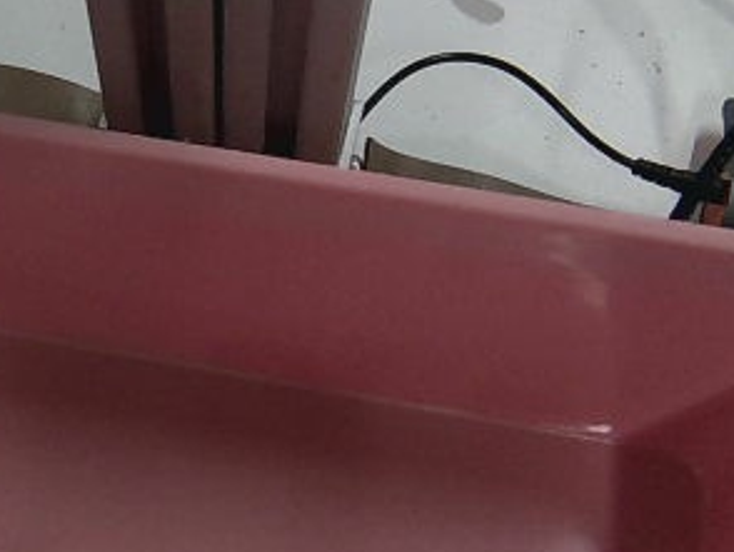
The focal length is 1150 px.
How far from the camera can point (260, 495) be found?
29.4cm

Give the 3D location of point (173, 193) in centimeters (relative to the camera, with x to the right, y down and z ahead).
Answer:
(-3.9, -1.7, 23.0)

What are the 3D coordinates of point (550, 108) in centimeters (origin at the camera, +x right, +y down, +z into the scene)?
(7.3, -6.8, 48.2)

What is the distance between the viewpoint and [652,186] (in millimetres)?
469

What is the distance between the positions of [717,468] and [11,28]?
0.330 m

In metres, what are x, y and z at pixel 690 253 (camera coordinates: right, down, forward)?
(0.060, -0.004, 0.226)

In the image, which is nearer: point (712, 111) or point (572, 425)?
point (572, 425)

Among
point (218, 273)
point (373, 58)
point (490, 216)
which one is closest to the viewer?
point (490, 216)

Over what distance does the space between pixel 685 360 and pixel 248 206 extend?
0.105 metres

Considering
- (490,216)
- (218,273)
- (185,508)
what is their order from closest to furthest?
(490,216)
(218,273)
(185,508)

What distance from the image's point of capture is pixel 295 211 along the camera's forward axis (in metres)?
0.230

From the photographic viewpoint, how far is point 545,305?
25.1 centimetres

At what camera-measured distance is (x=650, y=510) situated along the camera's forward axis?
304mm

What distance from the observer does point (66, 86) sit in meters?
0.334

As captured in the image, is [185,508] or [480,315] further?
[185,508]

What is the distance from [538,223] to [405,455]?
9.9 cm

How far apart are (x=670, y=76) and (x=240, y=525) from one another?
29.5cm

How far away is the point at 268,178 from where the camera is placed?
0.724 ft

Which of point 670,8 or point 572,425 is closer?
point 572,425

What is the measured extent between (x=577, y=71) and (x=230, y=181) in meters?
0.298

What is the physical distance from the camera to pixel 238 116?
0.927 ft

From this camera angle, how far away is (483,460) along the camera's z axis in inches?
11.98

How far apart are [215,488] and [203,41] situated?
113 mm
